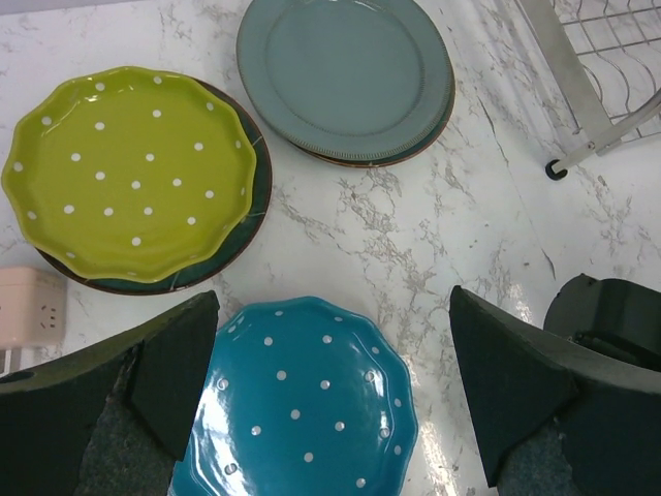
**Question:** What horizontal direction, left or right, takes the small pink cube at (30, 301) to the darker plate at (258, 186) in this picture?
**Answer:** Right.

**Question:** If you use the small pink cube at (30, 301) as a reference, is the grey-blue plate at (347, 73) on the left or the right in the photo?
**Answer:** Right.

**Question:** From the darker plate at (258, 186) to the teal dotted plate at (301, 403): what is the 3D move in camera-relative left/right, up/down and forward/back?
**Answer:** 1.6 inches right, 7.2 inches down and 1.5 inches back.

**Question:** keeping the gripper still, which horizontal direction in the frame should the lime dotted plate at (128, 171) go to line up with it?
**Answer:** Right.

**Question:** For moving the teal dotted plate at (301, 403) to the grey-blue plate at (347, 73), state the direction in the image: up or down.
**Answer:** Up.

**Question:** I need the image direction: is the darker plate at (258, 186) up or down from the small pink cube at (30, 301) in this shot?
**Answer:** Up.

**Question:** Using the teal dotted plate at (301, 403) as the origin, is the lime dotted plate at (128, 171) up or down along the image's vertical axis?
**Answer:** Up.

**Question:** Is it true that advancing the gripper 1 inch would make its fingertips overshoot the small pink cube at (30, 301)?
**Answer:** No.

